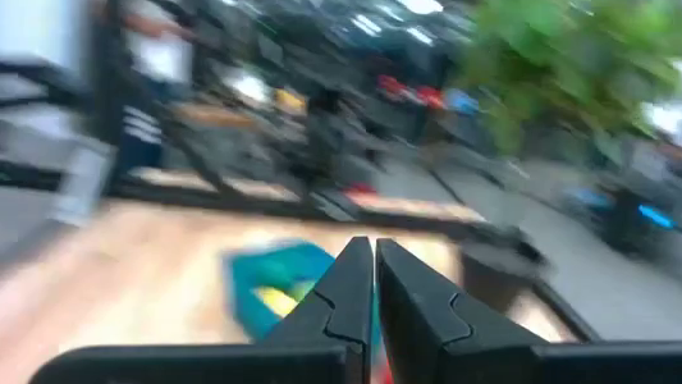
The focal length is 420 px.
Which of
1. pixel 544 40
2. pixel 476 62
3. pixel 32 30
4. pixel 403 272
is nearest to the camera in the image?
pixel 403 272

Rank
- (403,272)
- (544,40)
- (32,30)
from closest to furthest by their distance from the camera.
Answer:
(403,272) < (544,40) < (32,30)

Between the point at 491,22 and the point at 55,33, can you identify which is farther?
the point at 55,33

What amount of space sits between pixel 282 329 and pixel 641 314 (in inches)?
111.37

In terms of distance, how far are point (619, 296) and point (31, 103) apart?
285.6 cm

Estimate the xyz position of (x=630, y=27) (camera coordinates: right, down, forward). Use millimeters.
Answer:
(251, -143, 354)

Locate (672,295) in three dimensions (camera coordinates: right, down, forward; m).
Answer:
(2.036, 0.633, 2.531)

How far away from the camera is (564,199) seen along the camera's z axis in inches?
153.92

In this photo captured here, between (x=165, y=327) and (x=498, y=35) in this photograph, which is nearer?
(x=498, y=35)

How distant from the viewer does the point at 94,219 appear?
664 mm

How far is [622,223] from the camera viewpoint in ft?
10.14

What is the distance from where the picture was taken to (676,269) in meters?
2.91

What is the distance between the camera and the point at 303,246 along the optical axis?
1.772ft

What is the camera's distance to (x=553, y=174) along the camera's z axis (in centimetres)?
440.8

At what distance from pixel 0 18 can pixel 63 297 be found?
3.52 metres

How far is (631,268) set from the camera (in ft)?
9.28

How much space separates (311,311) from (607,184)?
3.84 metres

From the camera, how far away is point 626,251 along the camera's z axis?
10.136 ft

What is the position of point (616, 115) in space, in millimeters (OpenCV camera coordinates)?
(270, -75, 403)

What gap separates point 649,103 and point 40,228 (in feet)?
2.57

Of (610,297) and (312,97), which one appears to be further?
(610,297)

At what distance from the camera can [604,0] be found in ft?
1.16

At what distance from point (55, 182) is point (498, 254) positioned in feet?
2.49
